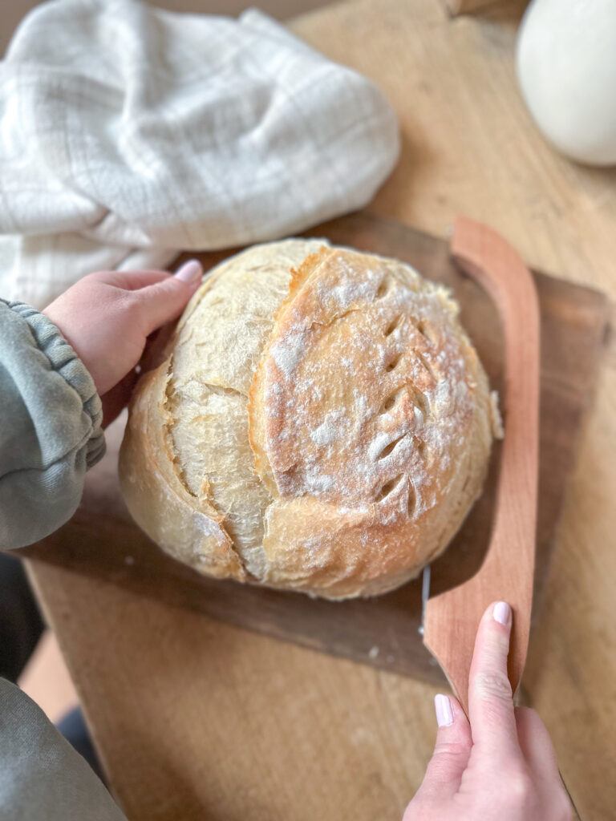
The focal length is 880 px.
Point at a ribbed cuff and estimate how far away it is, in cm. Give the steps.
Pixel: (67, 373)
Edge pixels: (23, 302), (103, 453)
Size in pixels = sqrt((103 - 23)^2 + (453 - 302)^2) = 171 px
Physical size ≈ 8.5 cm
Depth = focal length * physical size / size in pixels = 880 * 8.5 / 171 = 43.7 cm
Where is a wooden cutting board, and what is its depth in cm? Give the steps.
Pixel: (465, 554)
Edge pixels: (169, 604), (605, 337)
Size in pixels = sqrt((605 - 169)^2 + (604 - 337)^2) = 511 px
Physical size ≈ 32.6 cm
Depth = focal length * physical size / size in pixels = 880 * 32.6 / 511 = 56.1 cm
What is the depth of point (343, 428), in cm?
45.7
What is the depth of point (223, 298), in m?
0.486
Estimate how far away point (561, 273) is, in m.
0.626
